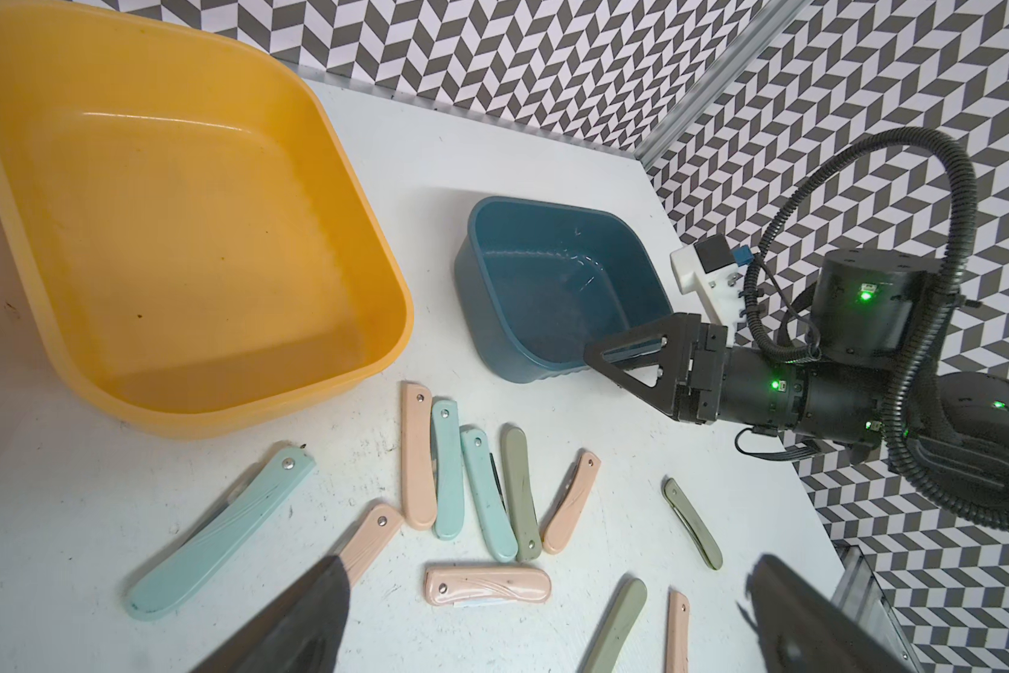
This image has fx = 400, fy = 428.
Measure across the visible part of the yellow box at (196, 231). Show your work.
Real span ≈ 25.0 cm
Edges: (121, 13), (261, 420)
Apparent span = √((261 - 121)² + (420 - 13)²) = 430 px
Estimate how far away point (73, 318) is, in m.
0.226
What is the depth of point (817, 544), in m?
0.579
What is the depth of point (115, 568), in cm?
20.1
